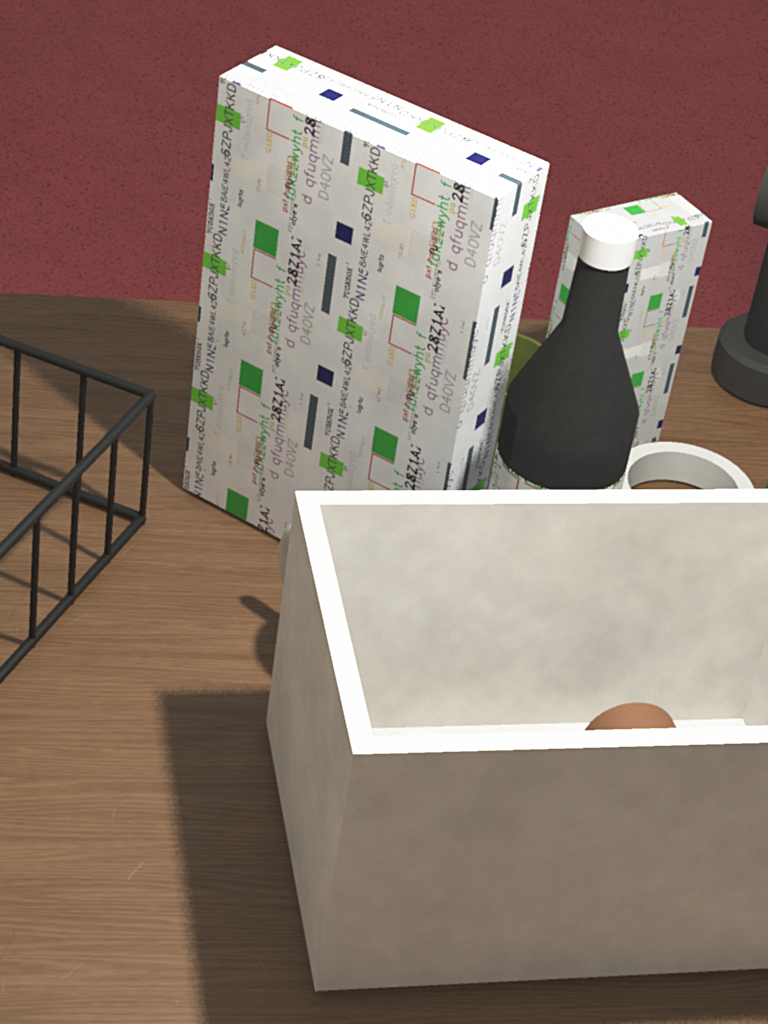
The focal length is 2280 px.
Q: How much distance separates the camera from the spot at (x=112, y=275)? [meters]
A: 3.04
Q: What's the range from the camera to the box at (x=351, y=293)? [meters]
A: 1.33
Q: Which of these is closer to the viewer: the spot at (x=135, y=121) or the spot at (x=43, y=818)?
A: spot at (x=43, y=818)
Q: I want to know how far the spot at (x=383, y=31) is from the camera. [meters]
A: 3.72
